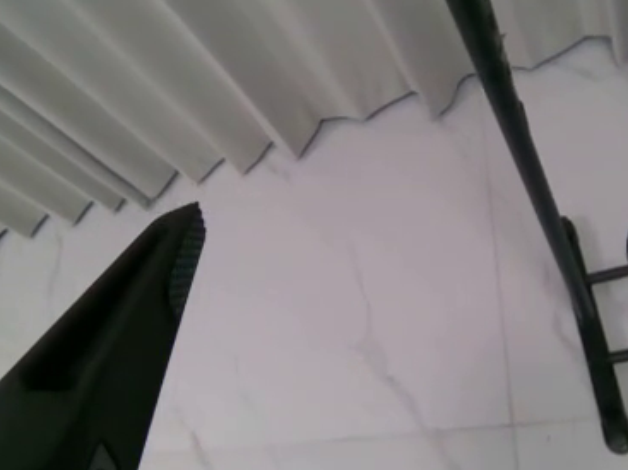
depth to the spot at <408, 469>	93.5 cm
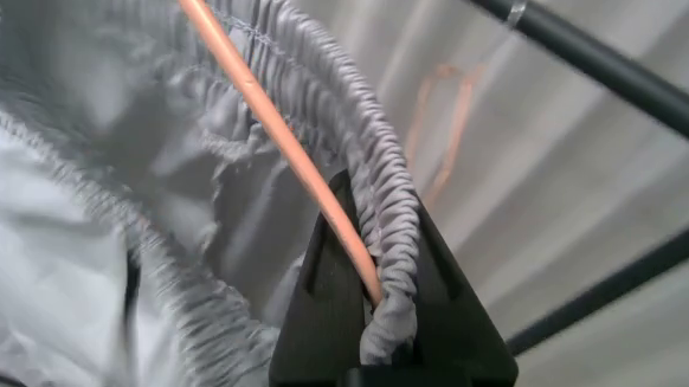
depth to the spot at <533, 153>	93.5 cm
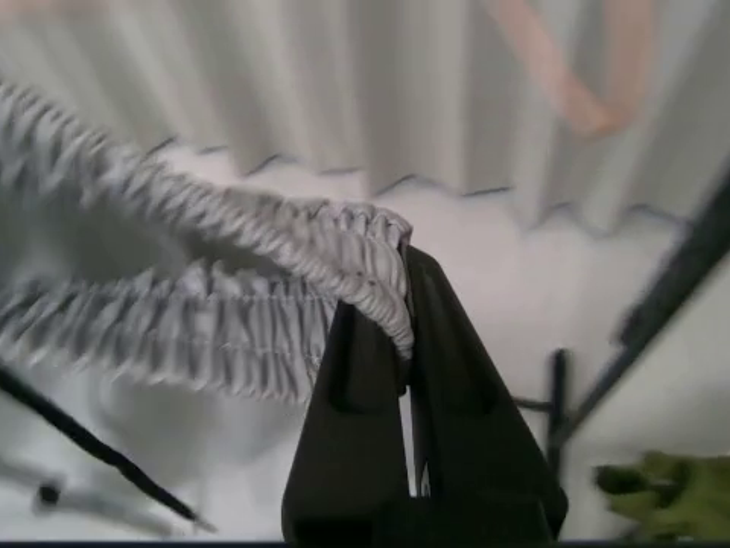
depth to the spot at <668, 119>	94.4 cm
